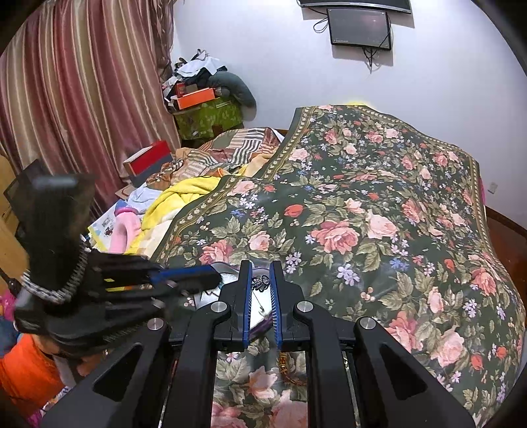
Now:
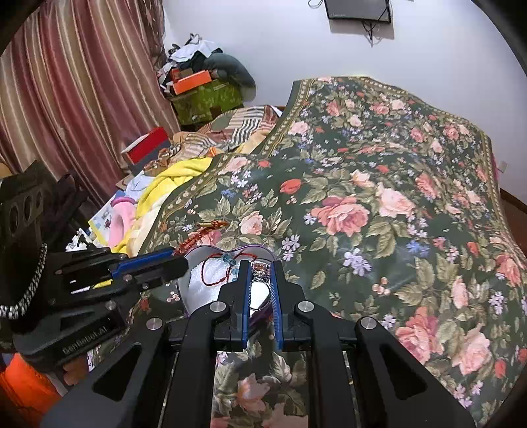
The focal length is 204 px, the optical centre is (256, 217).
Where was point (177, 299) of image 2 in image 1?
[192, 304]
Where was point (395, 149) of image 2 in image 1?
[385, 177]
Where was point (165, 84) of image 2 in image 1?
[169, 97]
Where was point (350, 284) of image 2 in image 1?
[343, 292]
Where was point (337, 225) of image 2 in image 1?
[333, 244]
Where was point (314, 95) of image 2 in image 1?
[314, 123]
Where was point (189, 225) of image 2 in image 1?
[203, 240]
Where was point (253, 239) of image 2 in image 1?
[261, 254]
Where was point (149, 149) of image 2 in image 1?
[151, 162]
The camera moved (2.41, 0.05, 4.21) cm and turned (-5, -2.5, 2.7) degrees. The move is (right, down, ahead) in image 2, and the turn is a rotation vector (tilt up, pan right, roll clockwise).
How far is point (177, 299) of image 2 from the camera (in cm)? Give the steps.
In image 1: (192, 304)
Lens distortion: too large to triangulate
Depth ≈ 20.4 cm
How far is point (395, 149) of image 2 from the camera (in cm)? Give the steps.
In image 1: (385, 177)
Lens distortion: too large to triangulate
Depth ≈ 34.3 cm
